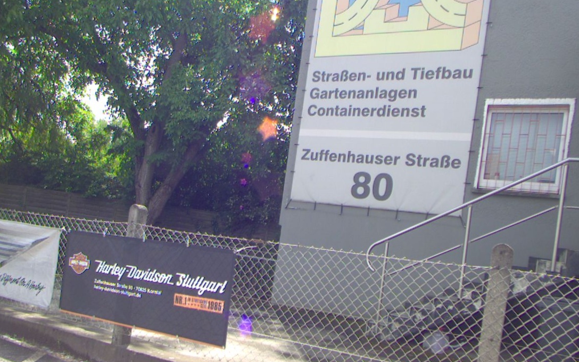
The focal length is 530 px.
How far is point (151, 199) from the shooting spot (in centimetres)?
1615

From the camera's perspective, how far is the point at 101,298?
479cm

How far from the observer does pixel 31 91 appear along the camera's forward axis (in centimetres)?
2033

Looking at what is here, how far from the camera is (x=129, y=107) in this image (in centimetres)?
1531

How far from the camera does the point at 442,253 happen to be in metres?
7.02

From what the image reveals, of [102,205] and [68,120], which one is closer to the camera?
[102,205]

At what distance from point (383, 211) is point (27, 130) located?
62.3 feet

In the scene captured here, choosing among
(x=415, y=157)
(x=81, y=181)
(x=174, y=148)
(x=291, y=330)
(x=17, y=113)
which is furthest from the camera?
(x=17, y=113)

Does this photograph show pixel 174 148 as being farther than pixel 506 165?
Yes

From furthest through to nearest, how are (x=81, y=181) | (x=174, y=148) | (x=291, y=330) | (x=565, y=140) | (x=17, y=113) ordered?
1. (x=17, y=113)
2. (x=81, y=181)
3. (x=174, y=148)
4. (x=565, y=140)
5. (x=291, y=330)

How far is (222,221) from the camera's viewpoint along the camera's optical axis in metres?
17.0

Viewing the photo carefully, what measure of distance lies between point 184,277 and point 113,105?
13187 mm

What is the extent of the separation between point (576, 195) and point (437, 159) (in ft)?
6.64

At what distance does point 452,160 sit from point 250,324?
164 inches

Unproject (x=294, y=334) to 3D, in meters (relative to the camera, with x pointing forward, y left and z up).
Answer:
(7.07, -0.06, -2.02)

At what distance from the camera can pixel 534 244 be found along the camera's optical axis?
324 inches

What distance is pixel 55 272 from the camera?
5090 millimetres

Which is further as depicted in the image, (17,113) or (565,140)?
(17,113)

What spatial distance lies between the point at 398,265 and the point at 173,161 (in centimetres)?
926

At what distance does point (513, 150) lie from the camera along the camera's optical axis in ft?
29.0

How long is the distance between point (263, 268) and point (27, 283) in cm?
1064

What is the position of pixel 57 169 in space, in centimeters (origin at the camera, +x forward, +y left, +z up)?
(1787, 816, 40)

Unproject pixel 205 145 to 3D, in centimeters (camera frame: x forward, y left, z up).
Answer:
(1732, 279, 111)
